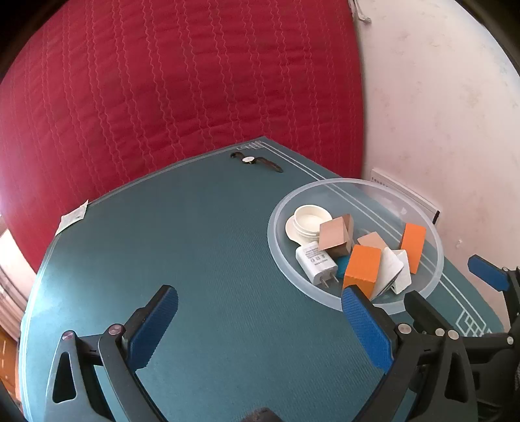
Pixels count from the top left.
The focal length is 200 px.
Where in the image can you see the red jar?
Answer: Can't see any red jar.
how far away is the wristwatch from the camera in this shot
Roughly is fine. Say it as you would aloud.
Answer: Forty-five centimetres.
Point to the white charger plug.
Answer: (315, 263)
